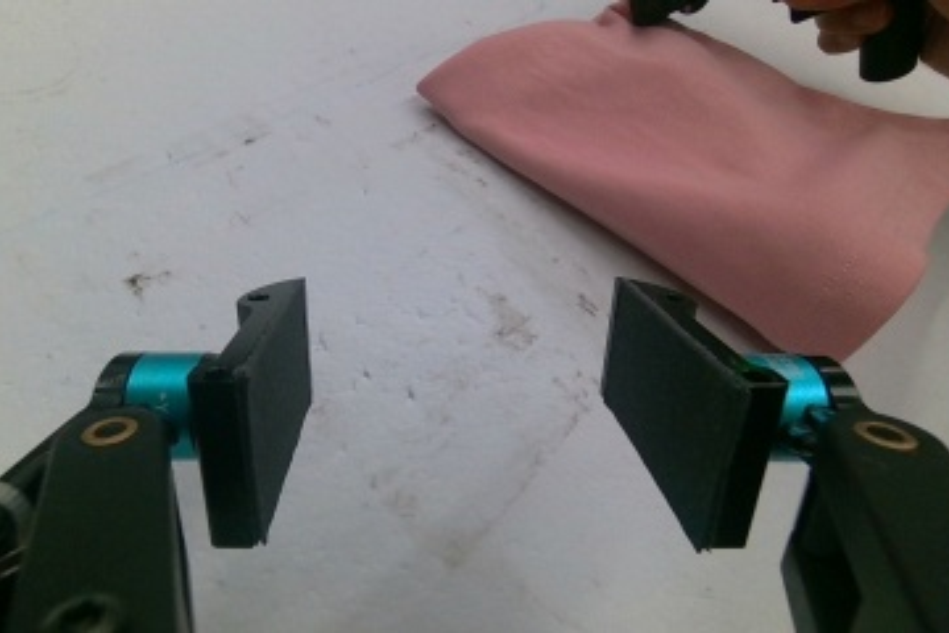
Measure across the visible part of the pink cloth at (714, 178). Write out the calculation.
Physical size ≈ 18.7 cm
Endpoints: (426, 77), (926, 253)
Size in pixels = √((926 − 426)² + (253 − 77)²) = 530 px
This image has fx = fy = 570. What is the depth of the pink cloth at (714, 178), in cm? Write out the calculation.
Depth = focal length × physical size ÷ size in pixels = 570 × 18.7 ÷ 530 = 20.1 cm
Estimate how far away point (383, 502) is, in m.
0.14
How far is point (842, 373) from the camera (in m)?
0.08
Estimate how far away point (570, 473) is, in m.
0.16
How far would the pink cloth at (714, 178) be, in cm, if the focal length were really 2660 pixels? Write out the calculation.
Depth = focal length × physical size ÷ size in pixels = 2660 × 18.7 ÷ 530 = 93.9 cm
